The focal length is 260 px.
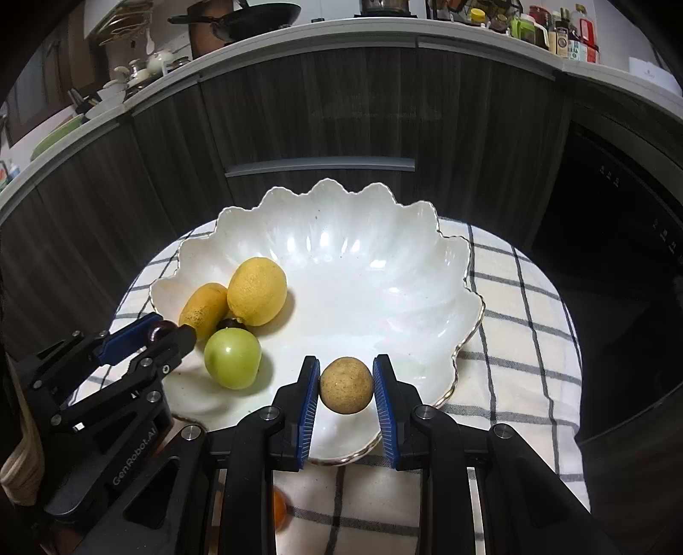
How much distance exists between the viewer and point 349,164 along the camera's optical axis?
0.65m

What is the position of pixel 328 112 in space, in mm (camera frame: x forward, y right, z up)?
(554, -43, 458)

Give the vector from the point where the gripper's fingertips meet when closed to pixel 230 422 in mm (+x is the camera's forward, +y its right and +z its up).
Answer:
(29, -83, -55)

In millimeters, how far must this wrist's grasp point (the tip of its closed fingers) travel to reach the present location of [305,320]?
123

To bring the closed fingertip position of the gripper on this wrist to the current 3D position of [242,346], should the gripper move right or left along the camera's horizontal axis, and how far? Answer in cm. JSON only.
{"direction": "left", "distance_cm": 7.6}

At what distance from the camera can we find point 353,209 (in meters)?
0.29

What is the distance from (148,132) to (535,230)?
52.20 inches

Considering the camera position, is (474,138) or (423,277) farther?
(474,138)

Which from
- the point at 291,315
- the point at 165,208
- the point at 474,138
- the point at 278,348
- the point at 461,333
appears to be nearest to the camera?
the point at 461,333

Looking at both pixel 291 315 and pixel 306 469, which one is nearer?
pixel 306 469

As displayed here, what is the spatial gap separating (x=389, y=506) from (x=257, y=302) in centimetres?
18.7

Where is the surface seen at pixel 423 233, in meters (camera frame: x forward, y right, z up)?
(0.239, 0.074, 0.057)

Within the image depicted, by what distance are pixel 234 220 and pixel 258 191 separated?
0.57 m

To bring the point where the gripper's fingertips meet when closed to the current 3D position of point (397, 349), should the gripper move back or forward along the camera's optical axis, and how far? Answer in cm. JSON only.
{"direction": "forward", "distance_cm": 8.1}

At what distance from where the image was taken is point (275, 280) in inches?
8.51

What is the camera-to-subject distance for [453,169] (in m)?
0.60

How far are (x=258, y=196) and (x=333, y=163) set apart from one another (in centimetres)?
28.1

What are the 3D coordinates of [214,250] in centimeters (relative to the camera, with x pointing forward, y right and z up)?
(26.7, -14.6, 4.8)

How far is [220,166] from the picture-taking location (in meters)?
0.71

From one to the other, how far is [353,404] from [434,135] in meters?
0.67

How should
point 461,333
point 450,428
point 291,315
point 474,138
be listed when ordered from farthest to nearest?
point 474,138
point 291,315
point 461,333
point 450,428

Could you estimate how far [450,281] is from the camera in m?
0.20

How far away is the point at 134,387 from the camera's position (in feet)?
0.28

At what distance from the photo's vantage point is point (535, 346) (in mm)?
205

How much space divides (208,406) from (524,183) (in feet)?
2.70

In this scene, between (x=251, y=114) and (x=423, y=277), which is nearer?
(x=423, y=277)

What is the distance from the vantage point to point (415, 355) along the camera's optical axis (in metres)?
0.19
